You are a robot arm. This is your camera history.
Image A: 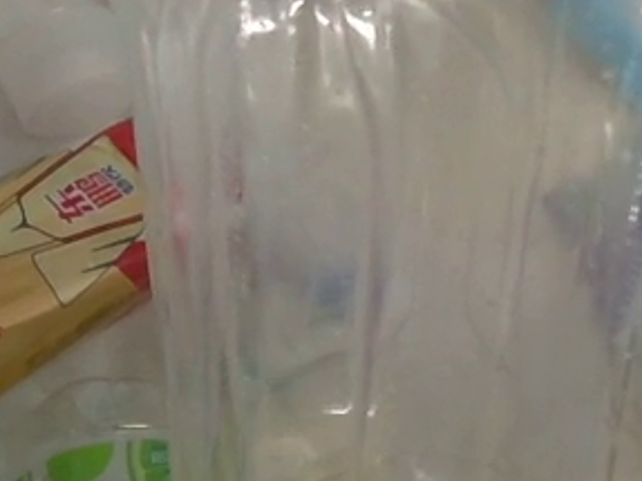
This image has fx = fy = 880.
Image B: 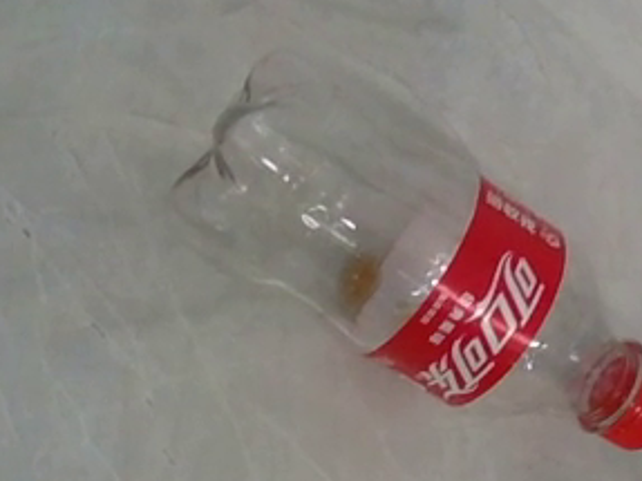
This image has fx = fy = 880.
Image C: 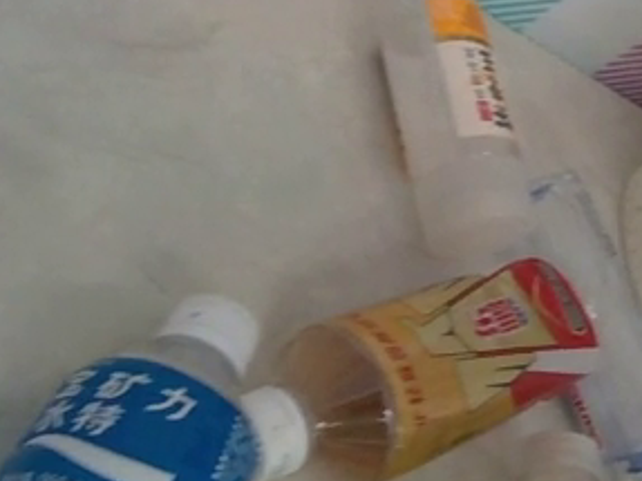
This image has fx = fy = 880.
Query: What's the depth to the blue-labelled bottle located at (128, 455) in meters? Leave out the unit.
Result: 0.24
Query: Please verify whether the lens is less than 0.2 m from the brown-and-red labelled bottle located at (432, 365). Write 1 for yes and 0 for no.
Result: 0
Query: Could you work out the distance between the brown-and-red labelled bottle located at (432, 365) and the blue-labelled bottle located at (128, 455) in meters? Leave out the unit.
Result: 0.12
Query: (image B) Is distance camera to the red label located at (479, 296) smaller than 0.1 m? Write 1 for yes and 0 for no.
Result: 0
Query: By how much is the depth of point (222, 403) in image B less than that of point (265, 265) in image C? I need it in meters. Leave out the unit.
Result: 0.12
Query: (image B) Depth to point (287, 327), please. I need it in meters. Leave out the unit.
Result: 0.27
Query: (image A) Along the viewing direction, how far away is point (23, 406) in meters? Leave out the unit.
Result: 0.36
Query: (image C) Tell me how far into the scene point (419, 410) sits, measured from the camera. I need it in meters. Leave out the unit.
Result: 0.31
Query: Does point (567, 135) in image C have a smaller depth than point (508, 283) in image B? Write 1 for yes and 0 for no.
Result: 0
